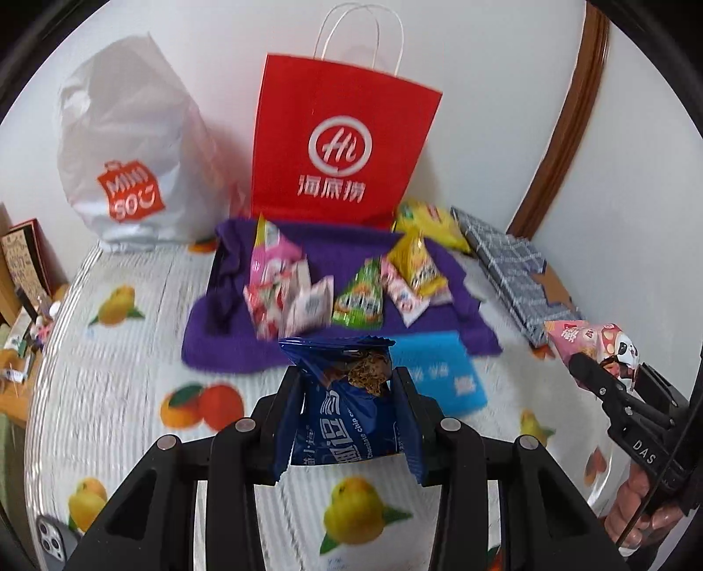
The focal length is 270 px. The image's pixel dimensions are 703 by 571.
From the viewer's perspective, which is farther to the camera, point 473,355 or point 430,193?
point 430,193

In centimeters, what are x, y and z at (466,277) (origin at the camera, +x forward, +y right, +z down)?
(44.2, 21.1, -4.9)

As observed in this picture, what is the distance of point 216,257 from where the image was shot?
0.957 ft

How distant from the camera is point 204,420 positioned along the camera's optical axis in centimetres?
20.0

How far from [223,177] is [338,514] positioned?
16.59 inches

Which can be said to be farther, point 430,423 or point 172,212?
point 172,212

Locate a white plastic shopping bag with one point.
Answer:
[128, 145]

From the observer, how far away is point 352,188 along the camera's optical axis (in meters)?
0.36

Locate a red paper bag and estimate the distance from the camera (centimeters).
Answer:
(338, 145), 30.8 centimeters

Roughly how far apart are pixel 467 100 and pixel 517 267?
372 mm

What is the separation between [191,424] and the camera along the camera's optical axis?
0.19 m

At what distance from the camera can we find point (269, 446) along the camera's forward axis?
70 millimetres

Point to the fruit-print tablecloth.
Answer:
(114, 352)

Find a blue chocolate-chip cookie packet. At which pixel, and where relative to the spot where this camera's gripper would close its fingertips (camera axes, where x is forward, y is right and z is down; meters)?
(347, 417), offset (-0.027, 0.001, 0.011)

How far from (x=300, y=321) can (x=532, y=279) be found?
0.52 meters

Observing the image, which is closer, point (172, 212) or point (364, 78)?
point (364, 78)

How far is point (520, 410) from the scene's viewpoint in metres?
0.28

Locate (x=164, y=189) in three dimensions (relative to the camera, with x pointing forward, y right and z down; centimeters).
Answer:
(25.0, -22.1, -14.0)

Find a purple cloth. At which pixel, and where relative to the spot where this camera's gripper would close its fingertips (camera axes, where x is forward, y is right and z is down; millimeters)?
[317,255], offset (247, -42, -105)

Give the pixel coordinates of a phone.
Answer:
[53, 540]

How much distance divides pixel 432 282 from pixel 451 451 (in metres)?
0.29

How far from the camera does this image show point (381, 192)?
37.0 centimetres

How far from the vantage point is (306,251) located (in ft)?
1.24
